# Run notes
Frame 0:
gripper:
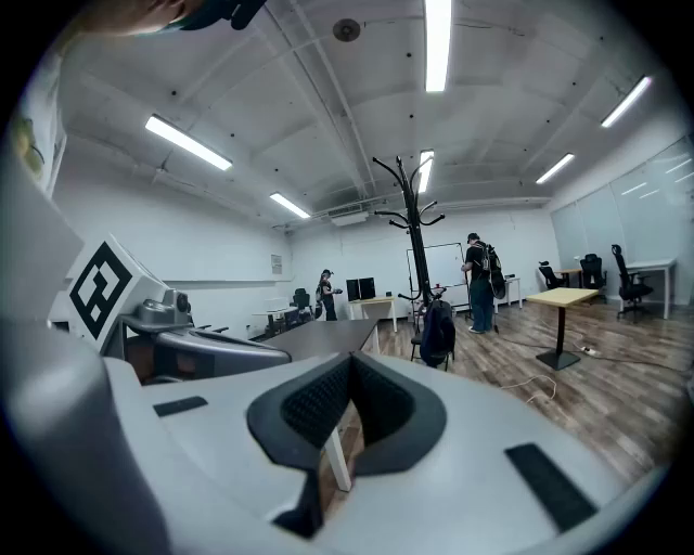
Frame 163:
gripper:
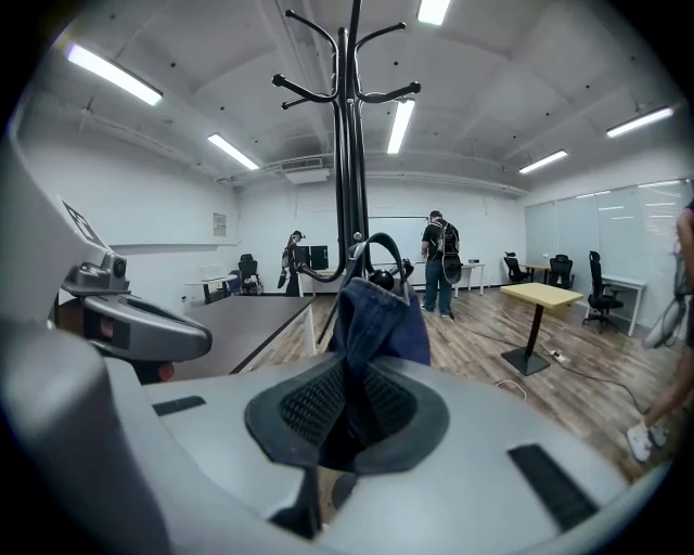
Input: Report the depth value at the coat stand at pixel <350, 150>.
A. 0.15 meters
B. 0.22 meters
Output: B.
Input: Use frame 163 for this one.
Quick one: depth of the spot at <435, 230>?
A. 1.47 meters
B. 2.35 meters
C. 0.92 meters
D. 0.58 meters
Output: B.
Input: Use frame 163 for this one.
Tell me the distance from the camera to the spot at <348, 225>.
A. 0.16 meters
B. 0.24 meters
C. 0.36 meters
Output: B.
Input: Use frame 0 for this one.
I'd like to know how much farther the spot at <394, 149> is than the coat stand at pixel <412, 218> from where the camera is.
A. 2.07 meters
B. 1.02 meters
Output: A.
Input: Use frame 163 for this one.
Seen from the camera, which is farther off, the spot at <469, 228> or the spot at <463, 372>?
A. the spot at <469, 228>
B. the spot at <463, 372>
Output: A.
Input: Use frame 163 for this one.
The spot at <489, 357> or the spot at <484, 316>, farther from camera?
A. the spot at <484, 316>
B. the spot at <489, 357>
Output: A.
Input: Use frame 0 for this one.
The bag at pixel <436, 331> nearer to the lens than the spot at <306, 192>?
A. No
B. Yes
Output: B.
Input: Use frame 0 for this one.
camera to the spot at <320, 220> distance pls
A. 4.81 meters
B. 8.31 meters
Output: A.
